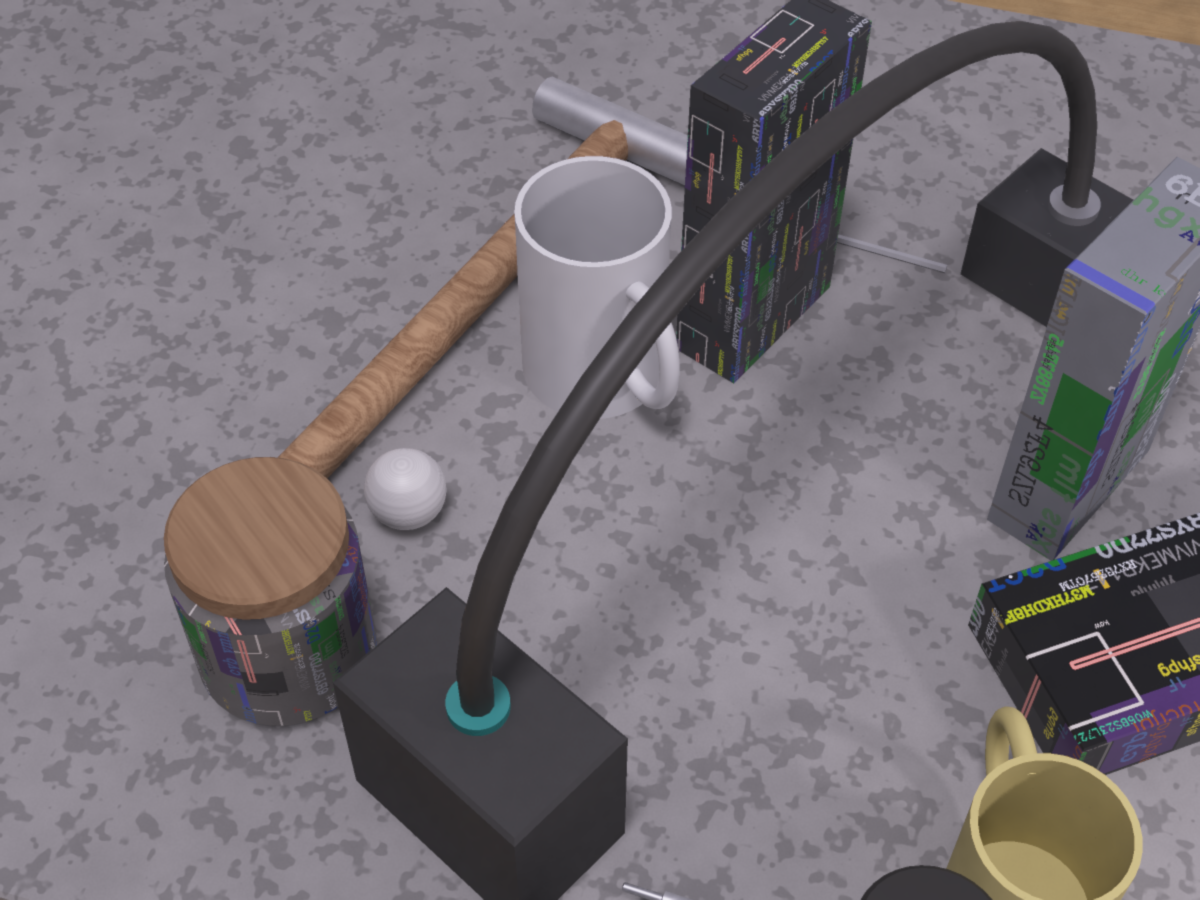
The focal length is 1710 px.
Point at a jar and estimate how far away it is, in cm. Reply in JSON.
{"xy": [268, 588], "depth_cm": 69.8}
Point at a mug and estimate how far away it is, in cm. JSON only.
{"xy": [1045, 824], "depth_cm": 71.9}
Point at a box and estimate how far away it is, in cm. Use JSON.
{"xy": [1105, 365], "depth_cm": 72.3}
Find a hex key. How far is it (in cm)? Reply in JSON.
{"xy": [892, 254], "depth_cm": 95.3}
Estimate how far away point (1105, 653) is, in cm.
75.6
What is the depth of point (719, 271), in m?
0.845
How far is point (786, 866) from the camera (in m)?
0.734
